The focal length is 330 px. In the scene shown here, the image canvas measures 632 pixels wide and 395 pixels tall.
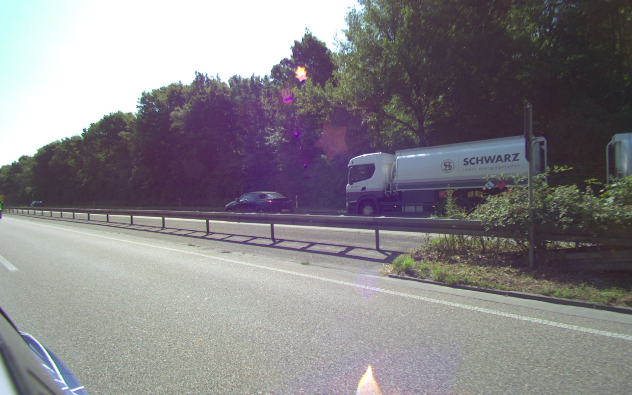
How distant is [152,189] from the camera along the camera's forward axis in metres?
53.8

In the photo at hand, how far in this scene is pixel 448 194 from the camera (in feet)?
23.0

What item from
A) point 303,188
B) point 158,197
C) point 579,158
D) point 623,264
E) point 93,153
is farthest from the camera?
point 93,153

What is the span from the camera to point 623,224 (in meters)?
5.11

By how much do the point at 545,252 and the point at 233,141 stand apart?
142 feet

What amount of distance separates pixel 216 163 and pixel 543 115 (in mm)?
34633

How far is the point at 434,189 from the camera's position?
45.1 feet

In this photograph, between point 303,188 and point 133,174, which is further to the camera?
point 133,174

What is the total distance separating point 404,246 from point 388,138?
73.5 ft

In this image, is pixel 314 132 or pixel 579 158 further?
pixel 314 132

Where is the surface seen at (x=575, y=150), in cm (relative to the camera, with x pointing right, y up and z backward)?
(874, 146, -1084)

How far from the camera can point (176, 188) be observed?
4686 centimetres

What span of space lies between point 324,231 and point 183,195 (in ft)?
129

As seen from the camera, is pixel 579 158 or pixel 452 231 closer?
pixel 452 231

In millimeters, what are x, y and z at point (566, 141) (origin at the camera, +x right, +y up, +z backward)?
(8605, 1816, -11084)

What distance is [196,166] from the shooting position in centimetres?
4537

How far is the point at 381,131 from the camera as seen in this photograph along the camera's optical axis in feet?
102

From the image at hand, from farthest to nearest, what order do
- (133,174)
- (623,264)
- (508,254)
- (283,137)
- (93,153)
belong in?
(93,153) > (133,174) > (283,137) > (508,254) > (623,264)

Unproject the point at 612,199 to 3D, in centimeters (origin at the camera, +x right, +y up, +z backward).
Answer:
(496, -6, -540)

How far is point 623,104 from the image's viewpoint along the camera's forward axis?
65.2 ft

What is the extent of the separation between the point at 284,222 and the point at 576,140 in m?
10.0

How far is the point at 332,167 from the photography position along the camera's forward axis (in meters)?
28.8

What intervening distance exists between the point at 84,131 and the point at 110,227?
2704 inches
